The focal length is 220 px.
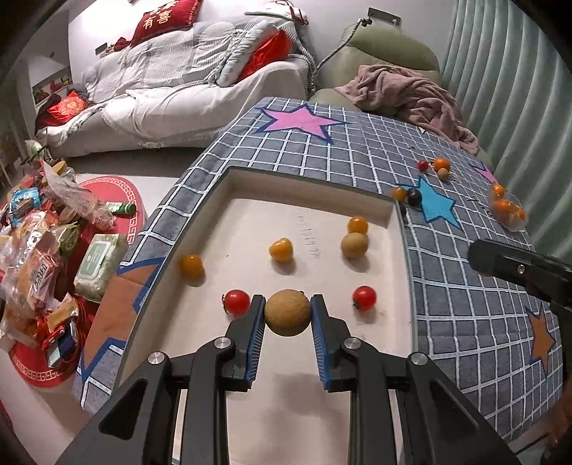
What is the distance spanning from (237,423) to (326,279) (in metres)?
0.146

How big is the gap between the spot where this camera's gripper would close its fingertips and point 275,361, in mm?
60

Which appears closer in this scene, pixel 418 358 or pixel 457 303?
pixel 418 358

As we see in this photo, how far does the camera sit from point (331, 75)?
1109 mm

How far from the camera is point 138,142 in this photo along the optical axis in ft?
3.426

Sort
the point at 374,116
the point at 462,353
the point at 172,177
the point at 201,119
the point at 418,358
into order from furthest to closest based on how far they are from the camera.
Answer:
the point at 172,177
the point at 201,119
the point at 374,116
the point at 462,353
the point at 418,358

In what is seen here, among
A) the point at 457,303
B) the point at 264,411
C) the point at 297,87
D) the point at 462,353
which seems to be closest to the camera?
the point at 264,411

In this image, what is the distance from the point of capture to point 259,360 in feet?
0.499

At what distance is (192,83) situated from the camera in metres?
1.036

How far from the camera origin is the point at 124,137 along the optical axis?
100.8 cm

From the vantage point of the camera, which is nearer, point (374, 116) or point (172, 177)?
point (374, 116)

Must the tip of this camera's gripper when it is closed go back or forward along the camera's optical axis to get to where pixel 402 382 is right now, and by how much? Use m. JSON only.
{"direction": "back", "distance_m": 0.069}

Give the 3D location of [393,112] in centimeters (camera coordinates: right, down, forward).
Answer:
(48.7, -61.6, 80.7)

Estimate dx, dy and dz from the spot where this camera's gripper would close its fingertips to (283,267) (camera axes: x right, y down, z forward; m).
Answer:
(-0.004, -0.014, 0.075)

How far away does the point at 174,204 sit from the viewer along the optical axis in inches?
9.53

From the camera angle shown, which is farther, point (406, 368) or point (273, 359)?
point (273, 359)

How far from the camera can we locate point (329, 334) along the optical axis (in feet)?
0.281

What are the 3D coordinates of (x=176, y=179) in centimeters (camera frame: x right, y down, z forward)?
(-63.8, -37.1, 111.0)

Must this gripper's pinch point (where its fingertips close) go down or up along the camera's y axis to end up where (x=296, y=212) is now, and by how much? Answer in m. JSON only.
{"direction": "up", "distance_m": 0.071}

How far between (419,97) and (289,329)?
1.113m

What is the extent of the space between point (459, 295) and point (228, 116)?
106.8 cm

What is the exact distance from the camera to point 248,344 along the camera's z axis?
0.079 meters

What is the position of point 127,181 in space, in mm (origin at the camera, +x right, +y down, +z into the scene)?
(-540, -211, 576)

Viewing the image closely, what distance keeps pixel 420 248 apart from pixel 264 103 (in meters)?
0.514

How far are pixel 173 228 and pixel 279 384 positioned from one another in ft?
0.637

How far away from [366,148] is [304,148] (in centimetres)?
12.9

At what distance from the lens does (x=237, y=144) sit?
1.154 ft
